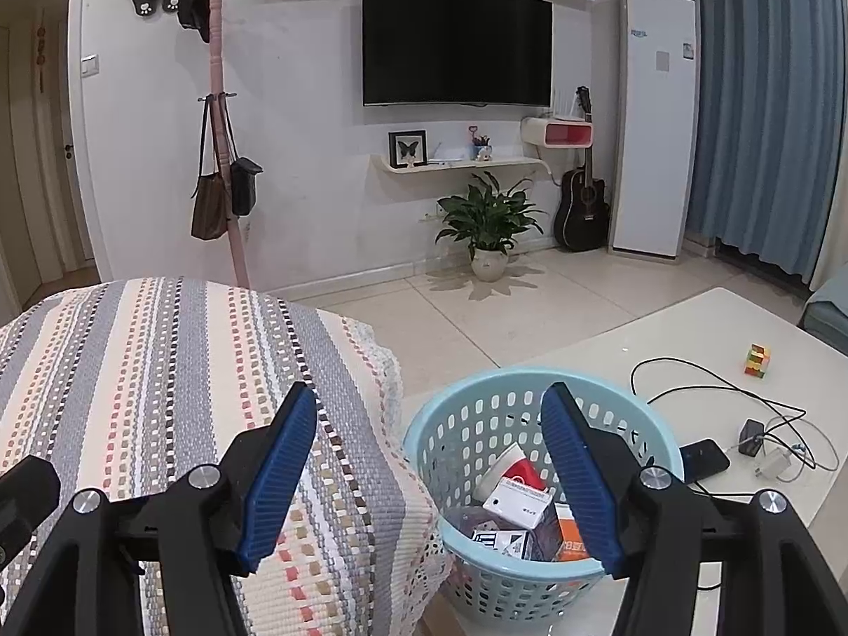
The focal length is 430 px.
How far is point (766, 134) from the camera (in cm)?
188.8
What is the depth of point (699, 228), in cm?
251.9
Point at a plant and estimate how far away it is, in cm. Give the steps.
Location: (489, 216)
Endpoints: (445, 225), (532, 203)
Size in the image = sqrt((532 - 445)^2 + (225 - 203)^2) = 90 px
Actual size: about 45.4 cm
Depth = focal length * actual size / size in the image = 430 * 45.4 / 90 = 216.9 cm
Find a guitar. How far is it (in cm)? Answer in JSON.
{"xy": [582, 212], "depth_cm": 258.2}
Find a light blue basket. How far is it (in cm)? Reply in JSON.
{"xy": [462, 428], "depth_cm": 47.7}
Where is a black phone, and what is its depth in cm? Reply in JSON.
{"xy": [703, 460], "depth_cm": 61.3}
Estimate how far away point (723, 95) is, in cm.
207.6
